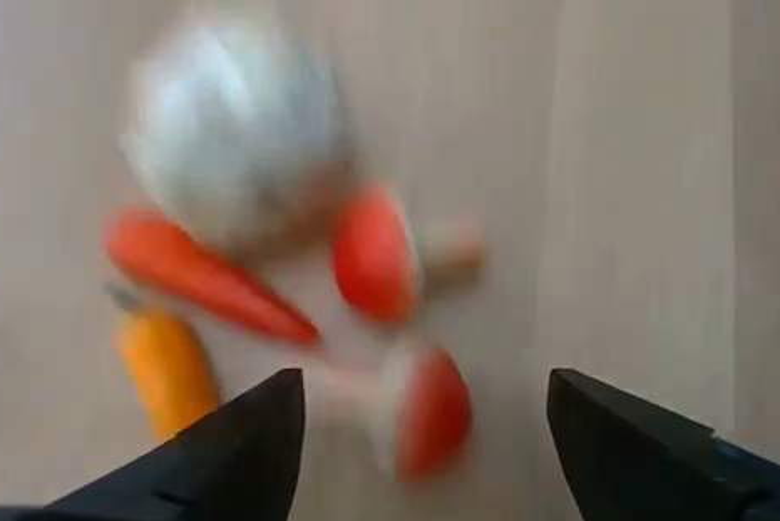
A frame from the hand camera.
Question: In the image, does the red-capped mushroom at 420,411 appear up or down from the white garlic bulb at 236,131?
Answer: down

Question: Which side of the jaws is the white garlic bulb at 236,131 on in the picture, left or right?
Answer: left

Question: So in this shot, is the red-capped mushroom at 420,411 right or left of the white garlic bulb at 236,131?
Answer: right

